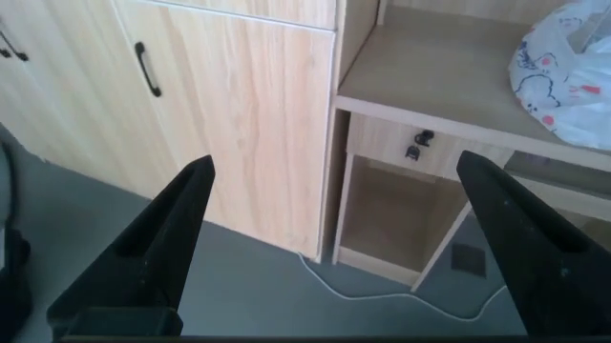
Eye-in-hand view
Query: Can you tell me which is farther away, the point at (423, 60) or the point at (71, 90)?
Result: point at (71, 90)
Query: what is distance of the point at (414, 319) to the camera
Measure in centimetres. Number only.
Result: 95.1
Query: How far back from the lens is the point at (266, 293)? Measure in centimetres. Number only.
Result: 96.9
